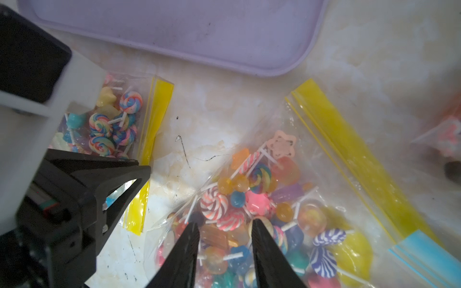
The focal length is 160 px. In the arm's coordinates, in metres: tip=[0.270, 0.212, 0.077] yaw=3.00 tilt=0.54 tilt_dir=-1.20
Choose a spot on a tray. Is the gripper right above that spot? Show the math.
Tray: at (255, 37)
Spot straight below the gripper: (243, 199)
Error right in the image ≈ 0.011 m
Error up in the image ≈ 0.138 m
Image right, in the arm's axes = (cos(yaw), sin(yaw)) = (cos(3.00), sin(3.00)) = (-0.990, 0.141)
Image up, in the arm's axes = (-sin(yaw), cos(yaw)) = (-0.141, -0.990)
Move = error right × image right + error up × image up = 0.011 × (-0.990, 0.141) + 0.138 × (-0.141, -0.990) = (-0.030, -0.135) m
New position = tip + move = (0.270, 0.212) + (-0.030, -0.135) = (0.240, 0.077) m
Distance to move = √((-0.030)² + (-0.135)²) = 0.138 m
Lined up (within 0.02 m)? 0.138 ≥ 0.02, so no
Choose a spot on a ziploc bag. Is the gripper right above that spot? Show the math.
Ziploc bag: at (284, 182)
Spot straight below the gripper: (243, 199)
Error right in the image ≈ 0.036 m
Error up in the image ≈ 0.013 m
Image right, in the arm's axes = (cos(yaw), sin(yaw)) = (cos(3.00), sin(3.00)) = (-0.990, 0.141)
Image up, in the arm's axes = (-sin(yaw), cos(yaw)) = (-0.141, -0.990)
Move = error right × image right + error up × image up = 0.036 × (-0.990, 0.141) + 0.013 × (-0.141, -0.990) = (-0.037, -0.008) m
New position = tip + move = (0.270, 0.212) + (-0.037, -0.008) = (0.233, 0.204) m
Distance to move = √((-0.037)² + (-0.008)²) = 0.038 m
Lined up (within 0.02 m)? 0.038 ≥ 0.02, so no
